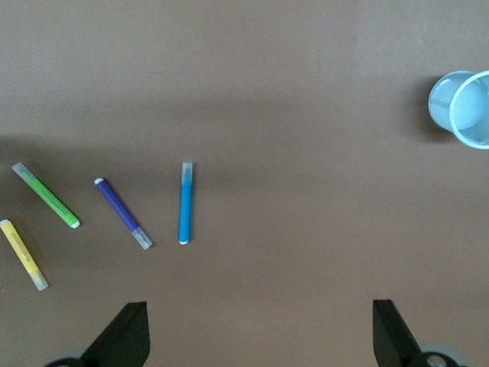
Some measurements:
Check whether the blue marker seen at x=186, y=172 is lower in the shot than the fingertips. No.
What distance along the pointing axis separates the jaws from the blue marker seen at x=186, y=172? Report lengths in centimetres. Approximately 41.4 cm.
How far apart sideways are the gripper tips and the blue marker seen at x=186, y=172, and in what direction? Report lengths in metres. It comes to 0.135 m to the left.
